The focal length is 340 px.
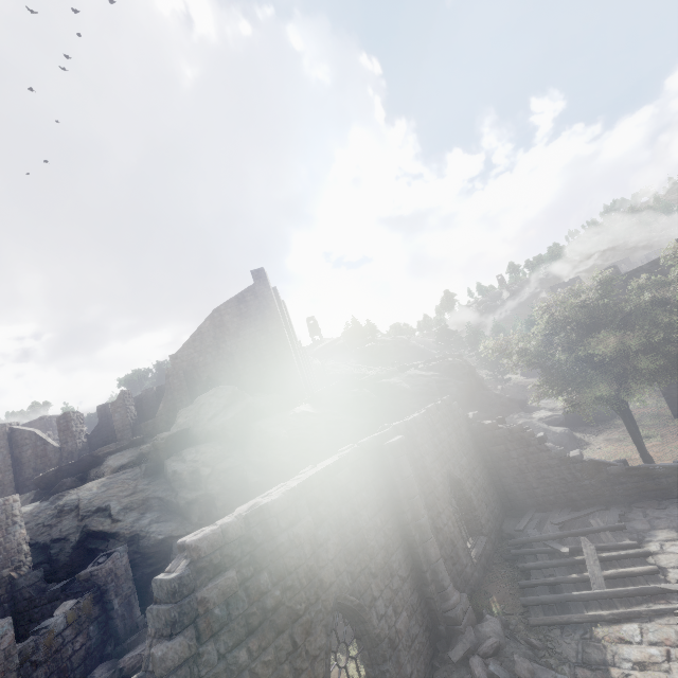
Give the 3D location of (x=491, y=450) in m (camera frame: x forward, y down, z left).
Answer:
(18.58, 6.12, -8.33)

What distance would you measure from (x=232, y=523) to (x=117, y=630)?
1310 centimetres

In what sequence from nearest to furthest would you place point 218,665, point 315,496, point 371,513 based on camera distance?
point 218,665 → point 315,496 → point 371,513

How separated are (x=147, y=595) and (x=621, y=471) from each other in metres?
23.8

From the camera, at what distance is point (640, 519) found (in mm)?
13758

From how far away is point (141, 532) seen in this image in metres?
17.9

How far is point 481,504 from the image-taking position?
15.8 metres

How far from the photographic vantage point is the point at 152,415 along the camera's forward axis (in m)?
33.5

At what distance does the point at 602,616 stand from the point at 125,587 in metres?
18.0

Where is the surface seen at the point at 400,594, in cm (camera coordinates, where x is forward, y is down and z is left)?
(968, 731, -177)

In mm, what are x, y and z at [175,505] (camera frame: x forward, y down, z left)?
(19156, 9428, 9249)

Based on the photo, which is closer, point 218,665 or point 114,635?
point 218,665

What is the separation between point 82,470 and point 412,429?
84.3ft

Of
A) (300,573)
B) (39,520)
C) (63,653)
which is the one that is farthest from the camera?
(39,520)

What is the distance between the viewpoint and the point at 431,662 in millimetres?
9586

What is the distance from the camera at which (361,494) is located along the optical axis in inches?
395

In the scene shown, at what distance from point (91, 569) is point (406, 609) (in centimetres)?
1365

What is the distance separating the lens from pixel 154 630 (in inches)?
225

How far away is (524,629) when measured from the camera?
1033 cm

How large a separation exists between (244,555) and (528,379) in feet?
193

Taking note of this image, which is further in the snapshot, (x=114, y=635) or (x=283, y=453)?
(x=283, y=453)

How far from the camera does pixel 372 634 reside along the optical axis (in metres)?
8.41

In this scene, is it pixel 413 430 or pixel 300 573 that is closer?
pixel 300 573
